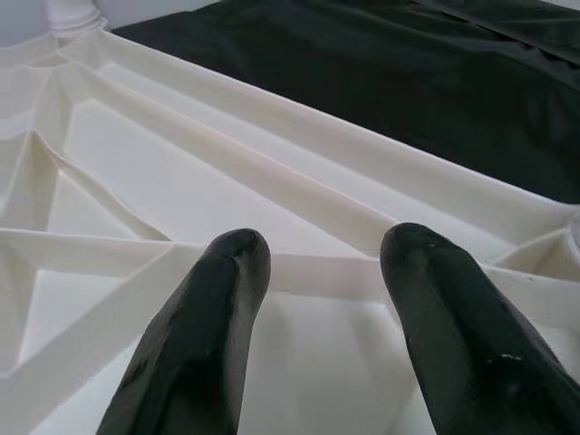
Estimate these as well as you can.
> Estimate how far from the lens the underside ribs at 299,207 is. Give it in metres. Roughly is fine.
0.19
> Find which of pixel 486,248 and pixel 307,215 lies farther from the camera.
pixel 307,215
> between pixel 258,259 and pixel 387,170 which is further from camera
pixel 387,170
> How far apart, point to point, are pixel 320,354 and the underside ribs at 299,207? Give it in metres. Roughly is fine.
0.08
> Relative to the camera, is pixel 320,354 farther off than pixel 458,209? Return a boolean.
false
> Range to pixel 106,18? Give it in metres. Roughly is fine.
0.36
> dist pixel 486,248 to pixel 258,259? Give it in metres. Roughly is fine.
0.11
